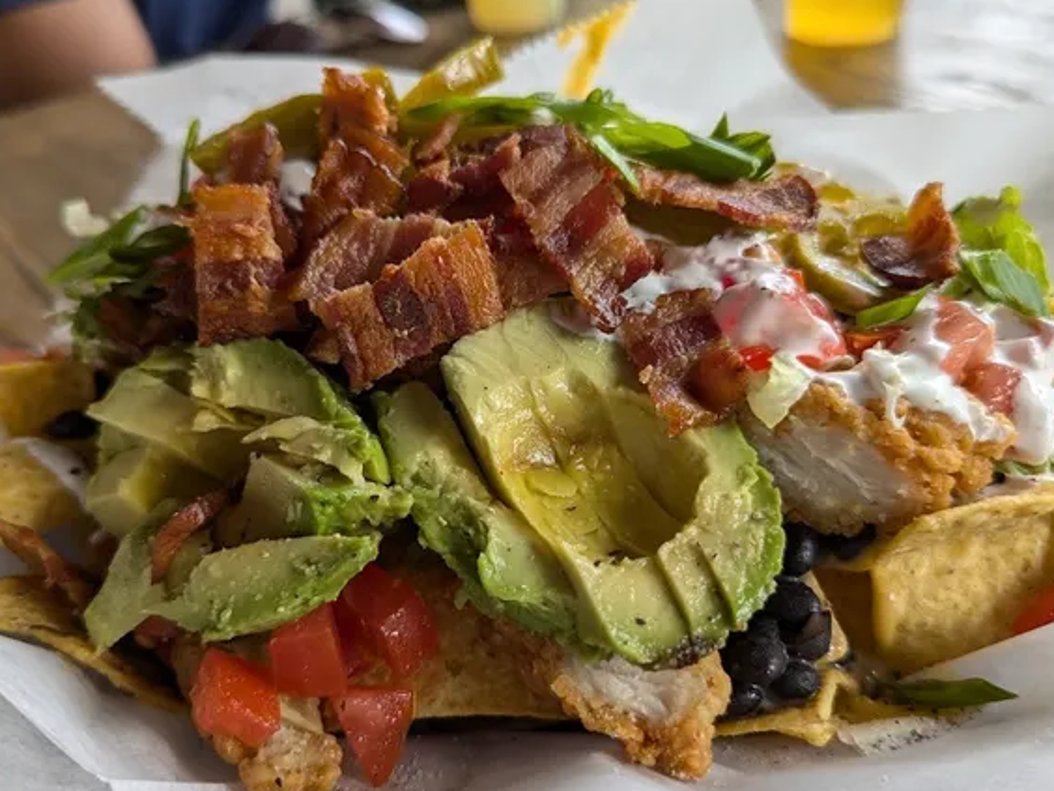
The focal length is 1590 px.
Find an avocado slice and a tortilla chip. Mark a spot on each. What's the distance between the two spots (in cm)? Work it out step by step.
Avocado slice: at (617, 490), depth ≈ 33.5 cm
Tortilla chip: at (954, 576), depth ≈ 34.6 cm
Gap across the image ≈ 7.6 cm
Depth gap = 34.6 - 33.5 = 1.1 cm
Distance = sqrt(gap across the image^2 + depth gap^2) = sqrt(7.6^2 + 1.1^2) = 7.7 cm
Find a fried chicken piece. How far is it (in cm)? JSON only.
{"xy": [869, 460], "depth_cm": 33.0}
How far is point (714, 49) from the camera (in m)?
0.592
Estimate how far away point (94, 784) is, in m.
0.310
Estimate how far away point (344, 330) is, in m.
0.342
